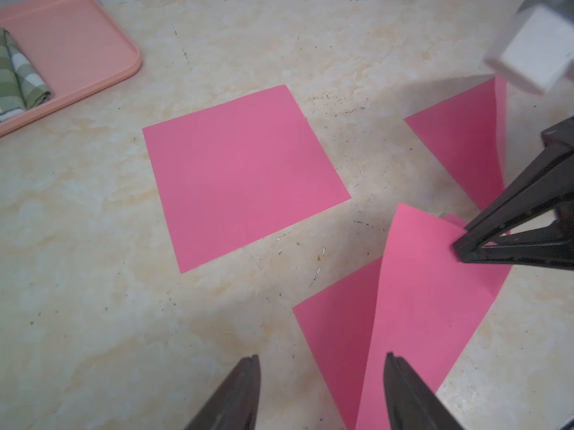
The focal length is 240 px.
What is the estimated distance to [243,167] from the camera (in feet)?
0.911

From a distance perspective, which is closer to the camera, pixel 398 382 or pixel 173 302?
pixel 398 382

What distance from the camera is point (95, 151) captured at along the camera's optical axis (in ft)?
0.962

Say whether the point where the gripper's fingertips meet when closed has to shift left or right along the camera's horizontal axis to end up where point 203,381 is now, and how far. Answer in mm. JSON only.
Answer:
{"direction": "left", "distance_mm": 75}

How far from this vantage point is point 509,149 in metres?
0.279

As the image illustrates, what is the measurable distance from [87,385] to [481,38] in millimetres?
638

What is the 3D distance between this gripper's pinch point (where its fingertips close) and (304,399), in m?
0.125

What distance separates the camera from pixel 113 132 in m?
0.304

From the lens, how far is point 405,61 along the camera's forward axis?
0.349m

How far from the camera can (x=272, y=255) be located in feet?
0.771

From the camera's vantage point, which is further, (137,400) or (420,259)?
(137,400)

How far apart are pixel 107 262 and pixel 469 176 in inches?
15.34

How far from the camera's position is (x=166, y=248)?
0.797ft

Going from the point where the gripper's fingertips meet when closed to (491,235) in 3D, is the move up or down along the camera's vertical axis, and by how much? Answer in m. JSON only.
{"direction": "up", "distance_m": 0.042}

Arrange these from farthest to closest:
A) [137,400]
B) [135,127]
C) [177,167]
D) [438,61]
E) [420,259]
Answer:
[438,61]
[135,127]
[177,167]
[137,400]
[420,259]

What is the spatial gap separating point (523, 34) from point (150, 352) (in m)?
0.295

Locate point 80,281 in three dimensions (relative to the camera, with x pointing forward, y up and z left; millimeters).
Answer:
(234, -56, 182)

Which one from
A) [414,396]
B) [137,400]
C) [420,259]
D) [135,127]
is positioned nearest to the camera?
[414,396]

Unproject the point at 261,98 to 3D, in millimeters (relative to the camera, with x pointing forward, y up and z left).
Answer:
(322, 140, 30)

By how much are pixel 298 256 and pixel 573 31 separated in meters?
0.208

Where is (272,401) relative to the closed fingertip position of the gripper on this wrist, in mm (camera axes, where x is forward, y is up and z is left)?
(94, -83, 21)

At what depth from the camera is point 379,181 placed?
0.265 metres

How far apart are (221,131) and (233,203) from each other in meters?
0.094

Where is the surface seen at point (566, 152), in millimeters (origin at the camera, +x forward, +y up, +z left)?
(113, 31, -148)

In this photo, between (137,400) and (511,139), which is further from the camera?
(511,139)

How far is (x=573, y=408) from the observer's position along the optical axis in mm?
170

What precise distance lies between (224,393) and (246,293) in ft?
0.498
